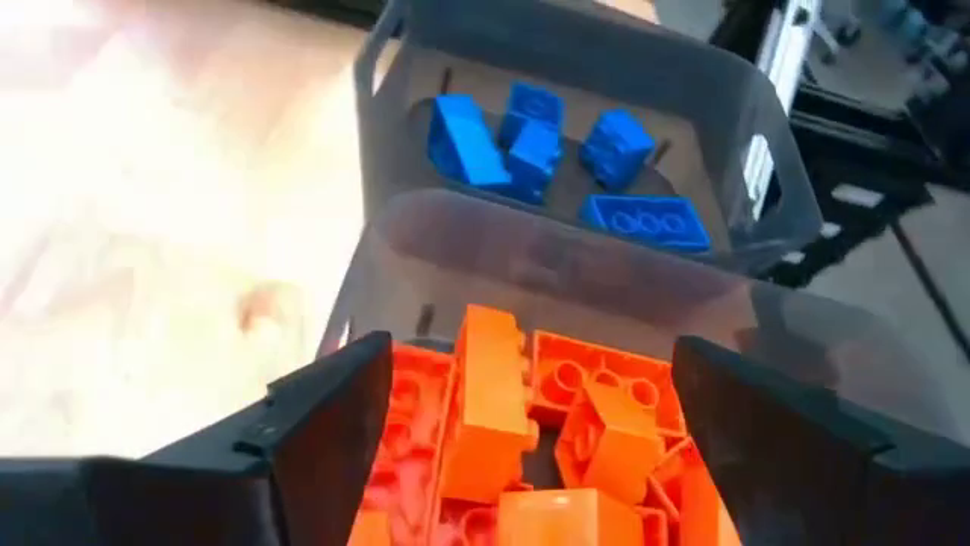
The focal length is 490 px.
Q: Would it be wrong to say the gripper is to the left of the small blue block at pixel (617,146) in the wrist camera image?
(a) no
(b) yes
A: a
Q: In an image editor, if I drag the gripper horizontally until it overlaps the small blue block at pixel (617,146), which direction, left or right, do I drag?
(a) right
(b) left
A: a
